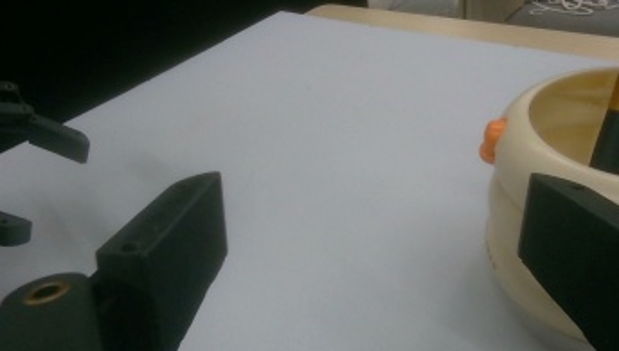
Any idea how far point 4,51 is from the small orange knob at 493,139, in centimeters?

Approximately 94.6 cm.

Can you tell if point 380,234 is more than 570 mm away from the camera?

No.

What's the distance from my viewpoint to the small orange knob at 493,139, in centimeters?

Approximately 16.9 cm.

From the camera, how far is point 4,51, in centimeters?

Approximately 79.3 cm.

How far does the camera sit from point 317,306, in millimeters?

Approximately 231 mm.

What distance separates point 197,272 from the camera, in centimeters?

Approximately 8.3 cm.

